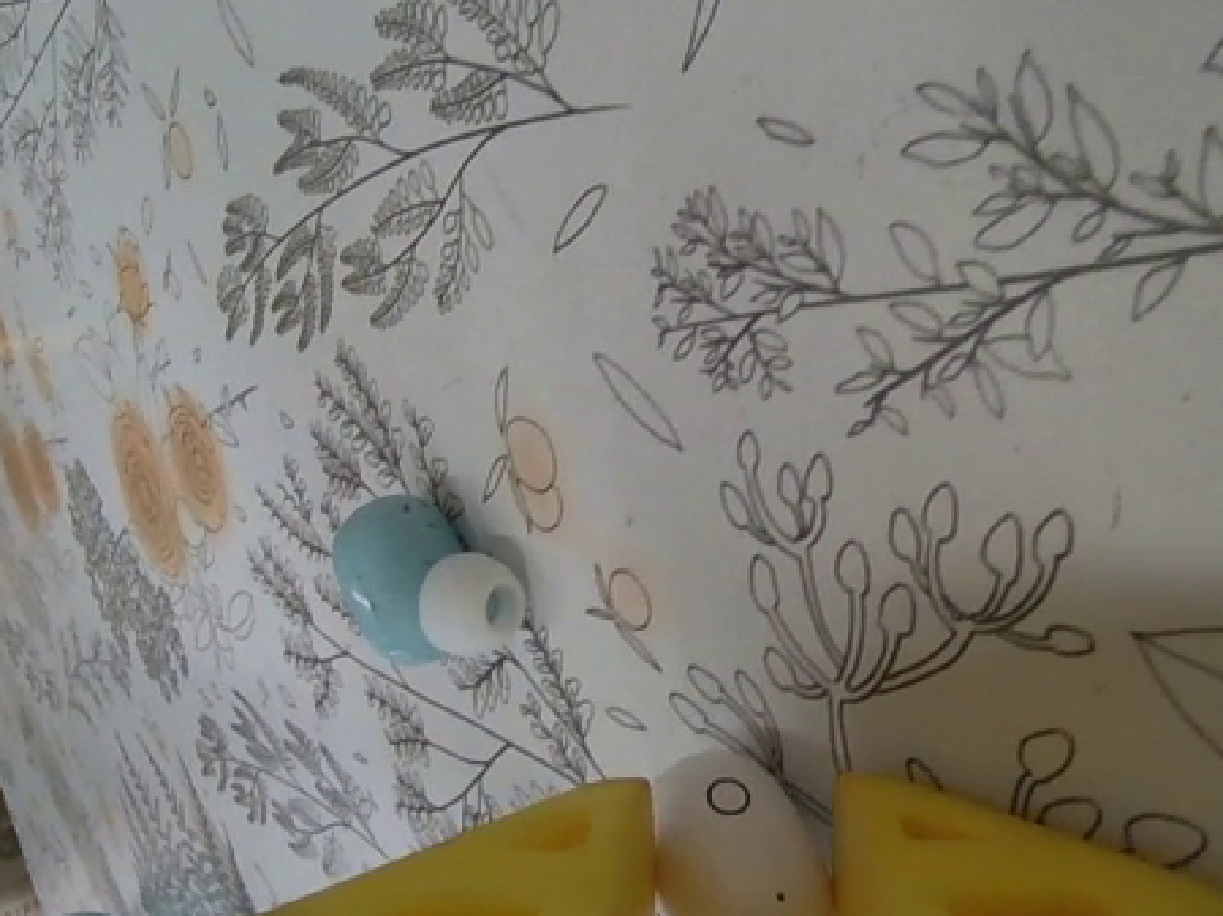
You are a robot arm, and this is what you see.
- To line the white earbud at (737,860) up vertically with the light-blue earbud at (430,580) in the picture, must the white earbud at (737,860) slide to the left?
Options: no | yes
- yes
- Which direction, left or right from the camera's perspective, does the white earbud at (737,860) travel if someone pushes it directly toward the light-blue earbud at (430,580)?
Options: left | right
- left
